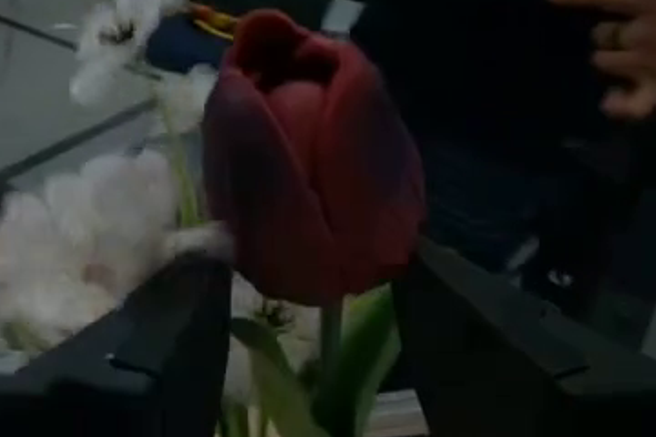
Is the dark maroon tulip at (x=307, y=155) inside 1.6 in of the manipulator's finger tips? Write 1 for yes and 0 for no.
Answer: 1
